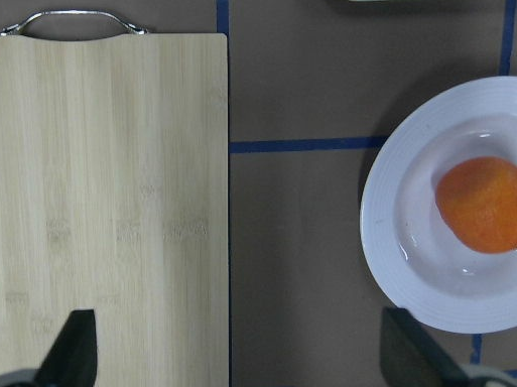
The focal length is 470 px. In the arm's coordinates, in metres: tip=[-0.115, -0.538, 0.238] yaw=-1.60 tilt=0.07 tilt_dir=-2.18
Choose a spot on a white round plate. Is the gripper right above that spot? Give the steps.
White round plate: pixel (461, 289)
Where the gripper would land: (198, 182)
Error right in the picture ~ 0.228 m
Error up in the picture ~ -0.103 m
Picture right, in the arm's axes = (cos(yaw), sin(yaw)) = (cos(-1.60), sin(-1.60)) = (-0.029, -1.000)
Picture up, in the arm's axes = (-sin(yaw), cos(yaw)) = (1.000, -0.029)
Move = error right * picture right + error up * picture up = 0.228 * (-0.029, -1.000) + (-0.103) * (1.000, -0.029) = (-0.110, -0.225) m
New position = tip + move = (-0.115, -0.538) + (-0.110, -0.225) = (-0.225, -0.763) m
Length of the move = sqrt((-0.110)**2 + (-0.225)**2) = 0.250 m
Lined up (within 0.02 m)? 0.250 >= 0.02, so no
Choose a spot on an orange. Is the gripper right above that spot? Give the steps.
Orange: pixel (476, 194)
Where the gripper would land: (198, 182)
Error right in the picture ~ 0.214 m
Error up in the picture ~ -0.009 m
Picture right, in the arm's axes = (cos(yaw), sin(yaw)) = (cos(-1.60), sin(-1.60)) = (-0.029, -1.000)
Picture up, in the arm's axes = (-sin(yaw), cos(yaw)) = (1.000, -0.029)
Move = error right * picture right + error up * picture up = 0.214 * (-0.029, -1.000) + (-0.009) * (1.000, -0.029) = (-0.015, -0.214) m
New position = tip + move = (-0.115, -0.538) + (-0.015, -0.214) = (-0.130, -0.752) m
Length of the move = sqrt((-0.015)**2 + (-0.214)**2) = 0.215 m
Lined up (within 0.02 m)? 0.215 >= 0.02, so no
